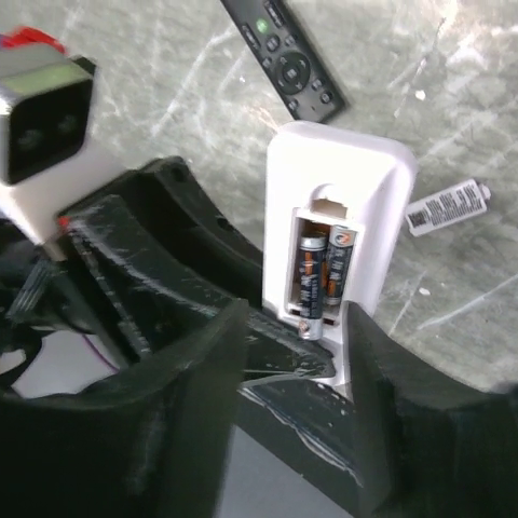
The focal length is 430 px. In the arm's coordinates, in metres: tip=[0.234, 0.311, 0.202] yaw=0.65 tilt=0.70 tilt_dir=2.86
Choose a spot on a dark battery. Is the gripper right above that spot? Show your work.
Dark battery: at (340, 247)
Where the gripper would land: (317, 290)
Gap right in the image: about 0.010 m
Gap up in the image: about 0.020 m
Image right, in the arm's axes = (cos(yaw), sin(yaw)) = (cos(0.65), sin(0.65)) = (0.796, 0.605)
Image up, in the arm's axes = (-sin(yaw), cos(yaw)) = (-0.605, 0.796)
Move = gap right * image right + gap up * image up = 0.010 * (0.796, 0.605) + 0.020 * (-0.605, 0.796) = (-0.004, 0.022) m
Goal = tip + move = (0.234, 0.311) + (-0.004, 0.022) = (0.230, 0.333) m
Length of the move = sqrt((-0.004)^2 + 0.022^2) = 0.022 m
Lined up (within 0.02 m)? 0.022 >= 0.02, so no
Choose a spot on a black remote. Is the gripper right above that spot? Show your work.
Black remote: at (269, 27)
Where the gripper would land: (317, 290)
Gap right in the image: about -0.114 m
Gap up in the image: about 0.123 m
Image right, in the arm's axes = (cos(yaw), sin(yaw)) = (cos(0.65), sin(0.65)) = (0.796, 0.605)
Image up, in the arm's axes = (-sin(yaw), cos(yaw)) = (-0.605, 0.796)
Move = gap right * image right + gap up * image up = -0.114 * (0.796, 0.605) + 0.123 * (-0.605, 0.796) = (-0.165, 0.029) m
Goal = tip + move = (0.234, 0.311) + (-0.165, 0.029) = (0.069, 0.340) m
Length of the move = sqrt((-0.165)^2 + 0.029^2) = 0.168 m
Lined up (within 0.02 m)? 0.168 >= 0.02, so no
